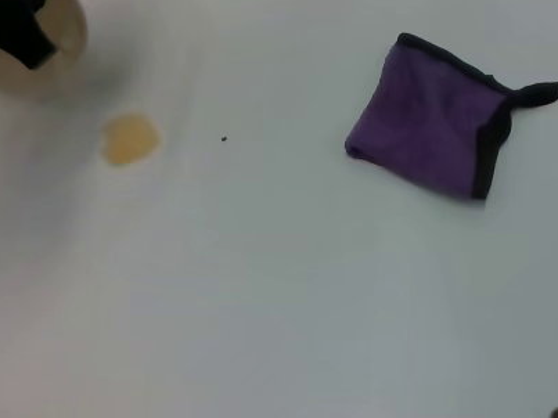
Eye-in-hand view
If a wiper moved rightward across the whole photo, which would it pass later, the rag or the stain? The rag
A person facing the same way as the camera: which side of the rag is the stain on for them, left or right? Left
